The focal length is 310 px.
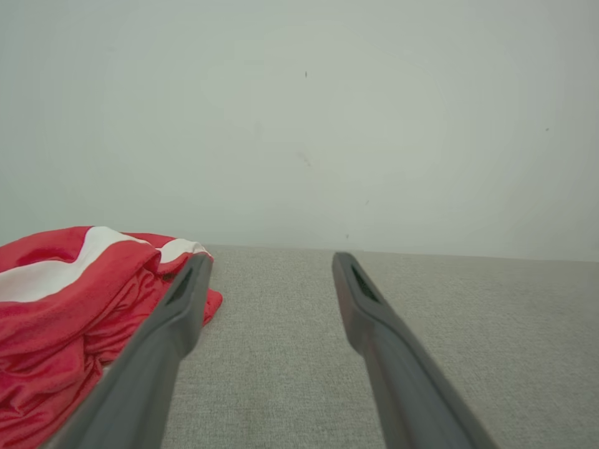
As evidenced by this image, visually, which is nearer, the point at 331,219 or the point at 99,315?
the point at 99,315

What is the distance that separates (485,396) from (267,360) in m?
0.17

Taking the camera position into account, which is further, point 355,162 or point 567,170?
point 567,170

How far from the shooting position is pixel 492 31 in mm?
617

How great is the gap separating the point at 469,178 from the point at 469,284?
414 millimetres

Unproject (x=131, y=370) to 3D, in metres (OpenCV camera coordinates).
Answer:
(-0.034, 0.030, 0.060)

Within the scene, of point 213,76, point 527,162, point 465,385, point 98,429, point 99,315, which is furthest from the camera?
point 527,162

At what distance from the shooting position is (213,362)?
0.769 feet

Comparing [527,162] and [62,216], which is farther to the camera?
[527,162]

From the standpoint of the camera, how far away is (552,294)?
42.4cm

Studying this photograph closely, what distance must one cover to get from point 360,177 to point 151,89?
1.507 feet

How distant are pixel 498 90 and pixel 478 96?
0.142 feet

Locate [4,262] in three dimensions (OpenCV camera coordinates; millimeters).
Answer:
(-218, 29, 200)

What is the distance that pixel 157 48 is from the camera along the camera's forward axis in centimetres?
51.4

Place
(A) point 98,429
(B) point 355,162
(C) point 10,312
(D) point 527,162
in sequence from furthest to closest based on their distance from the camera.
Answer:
1. (D) point 527,162
2. (B) point 355,162
3. (C) point 10,312
4. (A) point 98,429

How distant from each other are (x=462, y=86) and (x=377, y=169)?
23.1cm

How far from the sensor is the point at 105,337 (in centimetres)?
19.4

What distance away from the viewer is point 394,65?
60.8 centimetres

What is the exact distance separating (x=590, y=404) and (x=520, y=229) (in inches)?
26.46

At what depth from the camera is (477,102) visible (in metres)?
0.67

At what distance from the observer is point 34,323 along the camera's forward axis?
0.15 m

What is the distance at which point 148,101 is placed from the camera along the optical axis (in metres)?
0.55

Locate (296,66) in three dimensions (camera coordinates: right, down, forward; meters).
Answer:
(-0.007, -0.297, 0.574)
